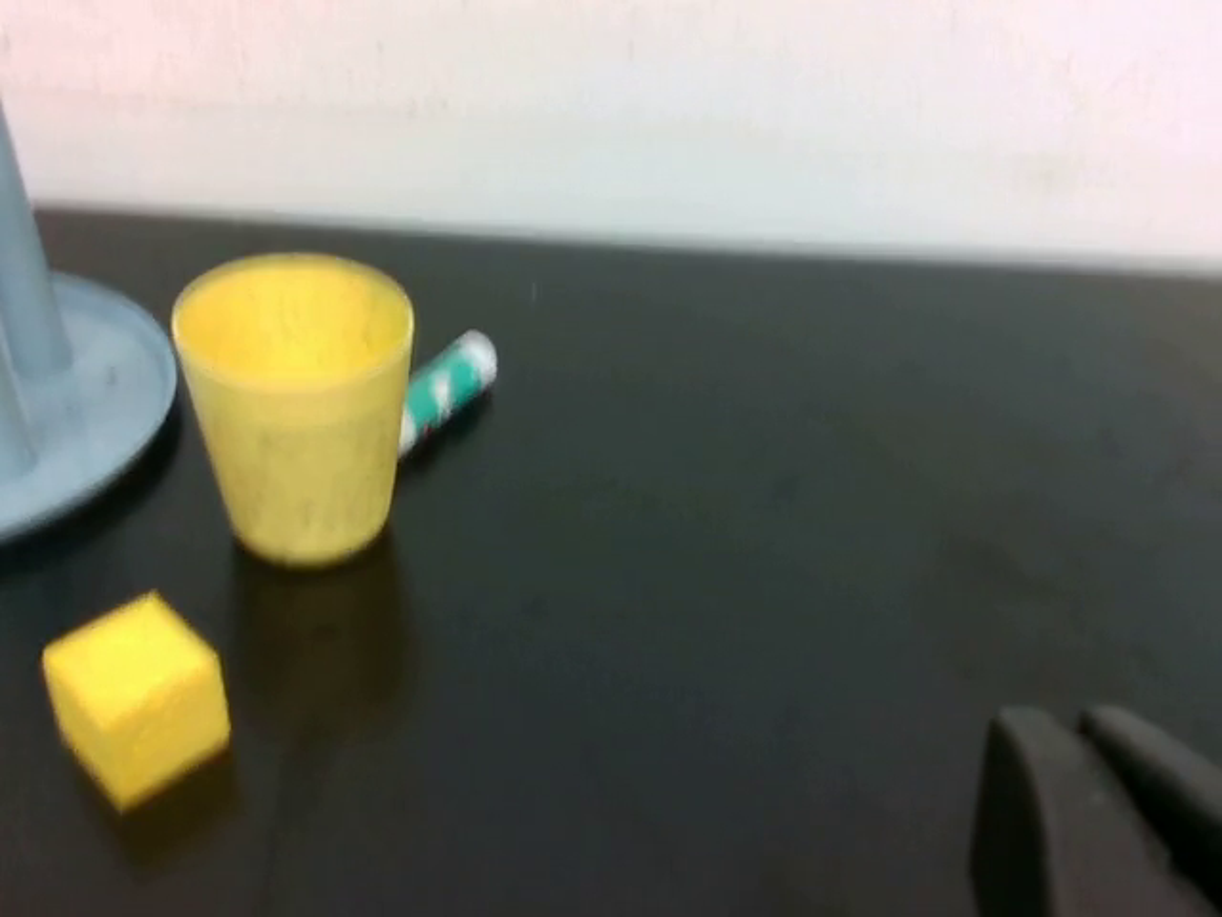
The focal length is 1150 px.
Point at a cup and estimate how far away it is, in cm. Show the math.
Pixel: (296, 405)
Edges: (195, 410), (401, 410)
Size in the image = 401 - 195 = 206 px
Real size ≈ 6.6 cm
Distance = focal length * real size / size in the image = 1150 * 6.6 / 206 = 36.8 cm
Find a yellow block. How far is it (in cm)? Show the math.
Pixel: (136, 696)
Edges: (97, 619), (183, 777)
Size in the image = sqrt((183 - 97)^2 + (777 - 619)^2) = 180 px
Real size ≈ 5.2 cm
Distance = focal length * real size / size in the image = 1150 * 5.2 / 180 = 33.2 cm
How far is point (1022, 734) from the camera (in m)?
0.11
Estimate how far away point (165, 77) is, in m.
0.56
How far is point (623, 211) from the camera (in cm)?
63.0
